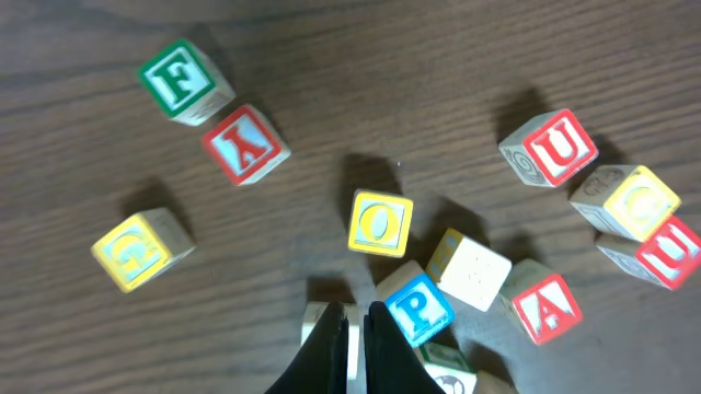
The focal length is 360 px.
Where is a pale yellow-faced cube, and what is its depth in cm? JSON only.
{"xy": [624, 200], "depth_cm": 18.2}
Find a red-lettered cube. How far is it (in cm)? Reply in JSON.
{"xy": [549, 149], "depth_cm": 17.9}
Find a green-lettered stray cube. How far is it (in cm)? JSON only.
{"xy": [186, 83], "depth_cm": 17.3}
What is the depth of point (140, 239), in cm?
17.7
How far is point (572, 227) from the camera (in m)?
0.21
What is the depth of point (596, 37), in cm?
20.5
